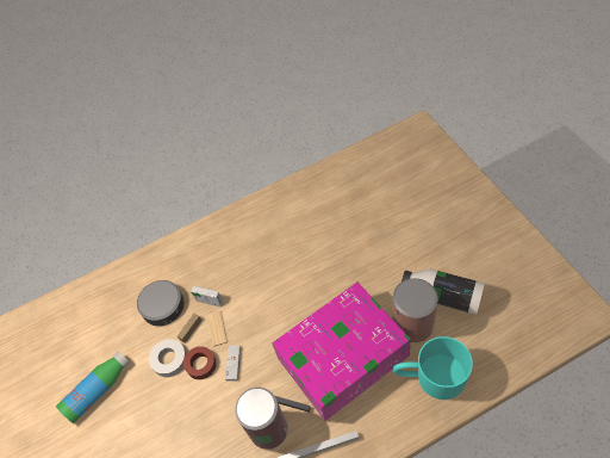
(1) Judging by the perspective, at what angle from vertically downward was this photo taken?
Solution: 34 deg.
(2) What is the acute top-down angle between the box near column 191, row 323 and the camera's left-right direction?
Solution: 59 deg.
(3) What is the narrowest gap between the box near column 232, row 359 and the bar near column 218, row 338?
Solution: 0.011 m.
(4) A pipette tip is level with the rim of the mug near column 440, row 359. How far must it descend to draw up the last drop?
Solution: 0.065 m.
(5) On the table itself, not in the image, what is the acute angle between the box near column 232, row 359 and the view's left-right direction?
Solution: 88 deg.
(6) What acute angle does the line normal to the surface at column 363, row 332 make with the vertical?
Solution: 0 deg.
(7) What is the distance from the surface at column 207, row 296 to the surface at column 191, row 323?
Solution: 0.059 m.
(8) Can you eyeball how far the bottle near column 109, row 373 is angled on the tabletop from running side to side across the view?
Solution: 49 deg.
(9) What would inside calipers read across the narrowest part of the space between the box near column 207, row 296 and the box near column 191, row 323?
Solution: 0.032 m.
